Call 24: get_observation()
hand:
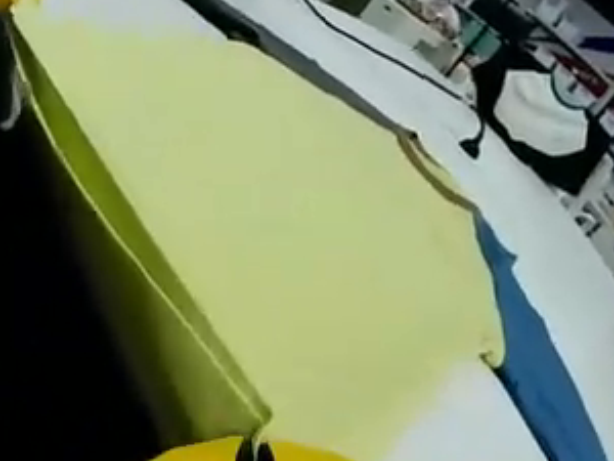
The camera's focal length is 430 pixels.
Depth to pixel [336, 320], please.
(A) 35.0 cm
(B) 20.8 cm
(B)
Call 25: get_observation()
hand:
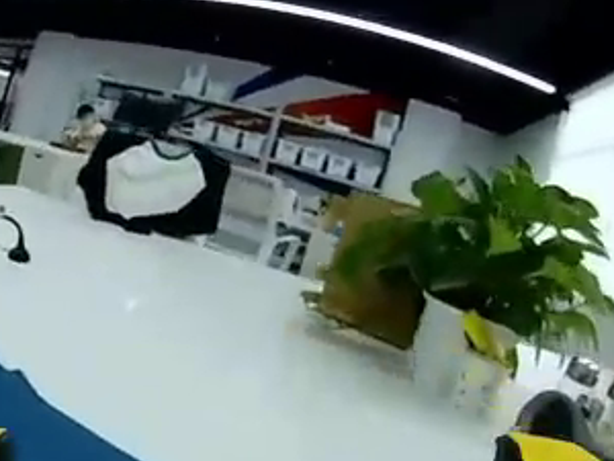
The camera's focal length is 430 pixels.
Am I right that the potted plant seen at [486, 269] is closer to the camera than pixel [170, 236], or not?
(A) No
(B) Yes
(B)
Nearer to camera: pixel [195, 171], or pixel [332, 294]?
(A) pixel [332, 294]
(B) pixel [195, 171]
(A)
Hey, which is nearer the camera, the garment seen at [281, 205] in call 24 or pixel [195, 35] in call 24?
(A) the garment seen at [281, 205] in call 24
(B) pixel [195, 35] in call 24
(A)
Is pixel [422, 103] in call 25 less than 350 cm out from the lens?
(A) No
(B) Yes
(A)
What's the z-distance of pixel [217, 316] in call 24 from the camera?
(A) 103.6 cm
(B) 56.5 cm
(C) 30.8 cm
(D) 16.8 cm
(D)
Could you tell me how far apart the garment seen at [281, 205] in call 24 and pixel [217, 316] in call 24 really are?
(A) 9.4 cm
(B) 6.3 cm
(A)
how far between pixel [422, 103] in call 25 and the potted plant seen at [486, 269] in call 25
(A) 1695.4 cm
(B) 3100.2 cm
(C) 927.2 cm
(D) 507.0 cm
(D)
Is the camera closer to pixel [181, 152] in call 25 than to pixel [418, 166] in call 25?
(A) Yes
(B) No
(A)
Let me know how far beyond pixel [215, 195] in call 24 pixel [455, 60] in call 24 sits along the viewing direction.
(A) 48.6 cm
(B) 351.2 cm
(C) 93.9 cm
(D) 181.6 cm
(B)
